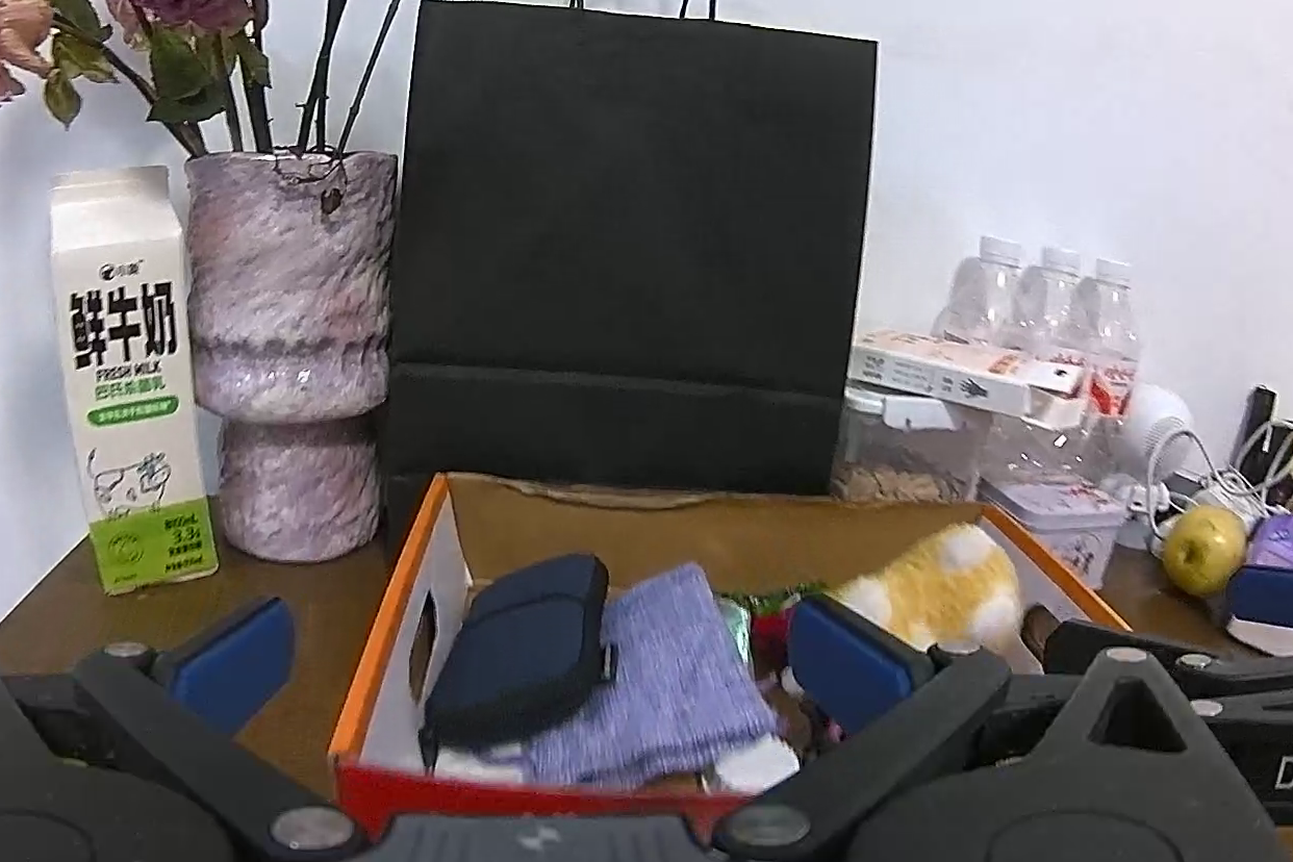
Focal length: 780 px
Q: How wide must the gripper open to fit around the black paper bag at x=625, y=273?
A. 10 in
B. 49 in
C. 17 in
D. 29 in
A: A.
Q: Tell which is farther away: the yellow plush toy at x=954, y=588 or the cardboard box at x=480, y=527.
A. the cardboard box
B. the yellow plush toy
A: A.
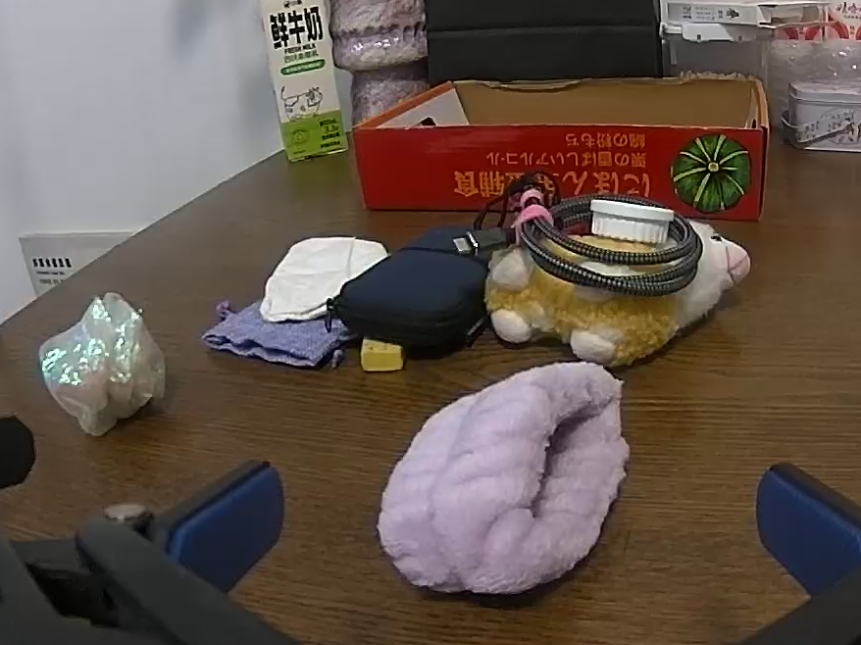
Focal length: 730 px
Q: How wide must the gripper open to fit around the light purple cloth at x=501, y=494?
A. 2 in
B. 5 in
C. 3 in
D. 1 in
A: C.
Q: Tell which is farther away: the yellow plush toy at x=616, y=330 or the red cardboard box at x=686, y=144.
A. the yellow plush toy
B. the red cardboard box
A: B.
